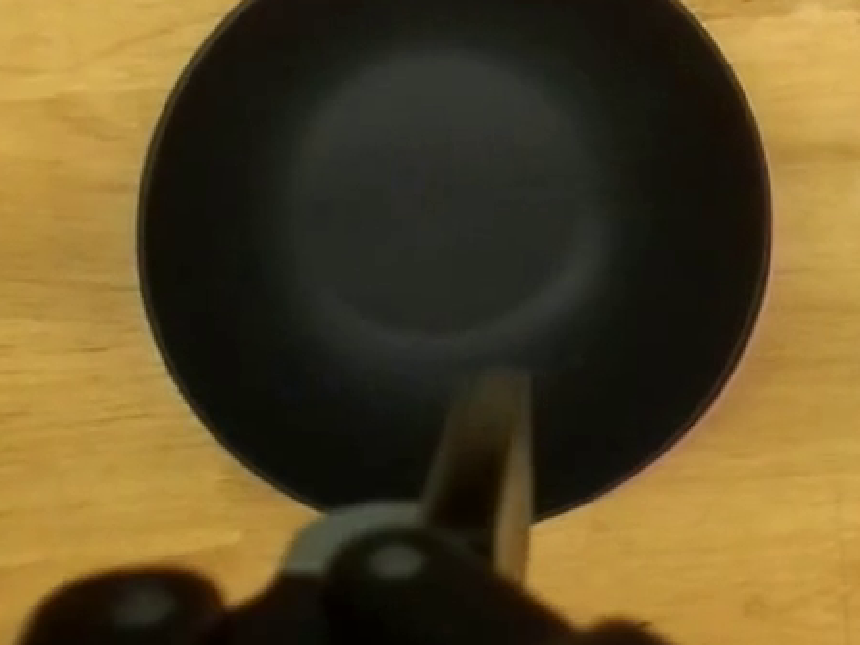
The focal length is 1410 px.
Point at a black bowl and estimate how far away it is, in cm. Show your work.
Pixel: (455, 199)
Endpoints: (137, 207), (772, 224)
Size in the image = sqrt((772 - 137)**2 + (224 - 207)**2) = 635 px
Actual size ~ 18.8 cm
Depth = focal length * actual size / size in the image = 1410 * 18.8 / 635 = 41.7 cm
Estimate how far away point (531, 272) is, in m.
0.453
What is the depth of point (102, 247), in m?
0.459
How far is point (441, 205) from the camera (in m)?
0.449
